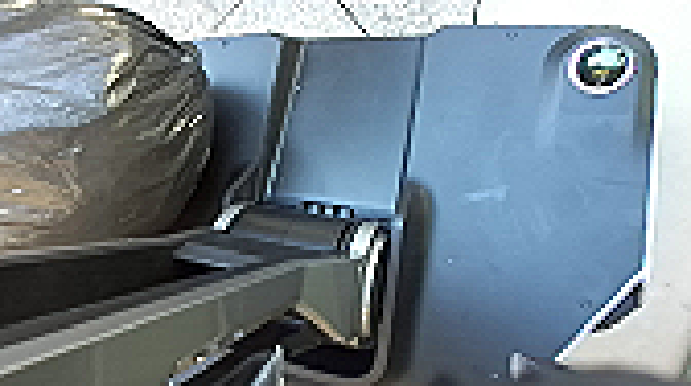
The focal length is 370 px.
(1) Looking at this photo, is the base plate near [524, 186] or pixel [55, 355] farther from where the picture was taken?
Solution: base plate near [524, 186]
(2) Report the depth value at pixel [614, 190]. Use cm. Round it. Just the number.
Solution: 37
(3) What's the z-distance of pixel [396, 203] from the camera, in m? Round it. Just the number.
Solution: 0.44
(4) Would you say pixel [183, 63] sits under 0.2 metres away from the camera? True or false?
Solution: false
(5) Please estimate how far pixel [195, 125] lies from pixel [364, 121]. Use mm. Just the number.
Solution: 216
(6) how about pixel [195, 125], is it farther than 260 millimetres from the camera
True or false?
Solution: true
